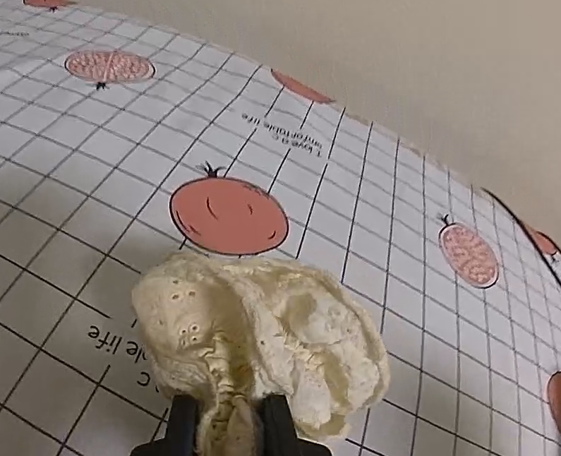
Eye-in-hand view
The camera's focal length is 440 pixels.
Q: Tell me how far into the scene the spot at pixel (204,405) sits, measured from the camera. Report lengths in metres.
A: 0.10m
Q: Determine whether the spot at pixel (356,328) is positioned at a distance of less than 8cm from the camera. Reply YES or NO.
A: NO
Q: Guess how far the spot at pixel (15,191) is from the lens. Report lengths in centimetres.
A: 20cm
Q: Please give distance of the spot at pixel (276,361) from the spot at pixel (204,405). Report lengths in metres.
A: 0.02m
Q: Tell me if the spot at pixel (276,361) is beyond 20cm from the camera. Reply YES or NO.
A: NO
